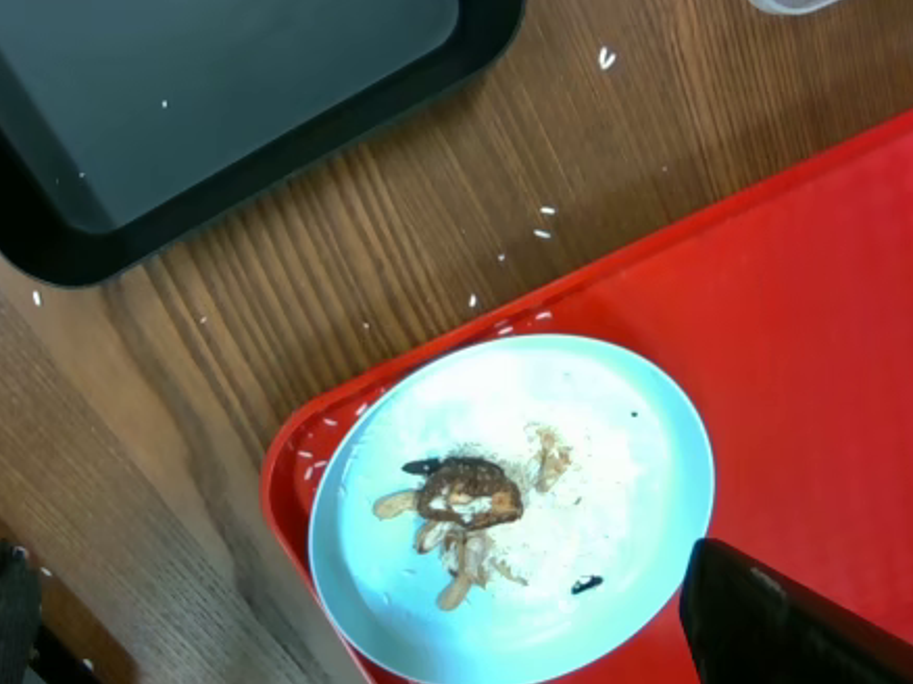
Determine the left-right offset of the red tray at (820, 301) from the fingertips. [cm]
Close to 20.9 centimeters right.
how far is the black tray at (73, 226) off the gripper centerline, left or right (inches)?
I'd say 4.2 inches left.
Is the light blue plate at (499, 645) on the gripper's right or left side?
The light blue plate at (499, 645)? right.
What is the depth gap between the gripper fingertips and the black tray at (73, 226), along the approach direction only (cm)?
Still 17.3 centimeters.
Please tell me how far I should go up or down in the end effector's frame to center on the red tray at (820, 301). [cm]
It's 4.8 centimeters down in the gripper's frame.
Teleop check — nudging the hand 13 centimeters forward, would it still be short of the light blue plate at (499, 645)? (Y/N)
Y
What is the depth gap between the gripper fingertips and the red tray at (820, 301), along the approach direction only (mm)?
Looks like 210 millimeters.
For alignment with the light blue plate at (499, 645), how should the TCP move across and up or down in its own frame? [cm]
It's 7.0 centimeters right and 21.4 centimeters down.
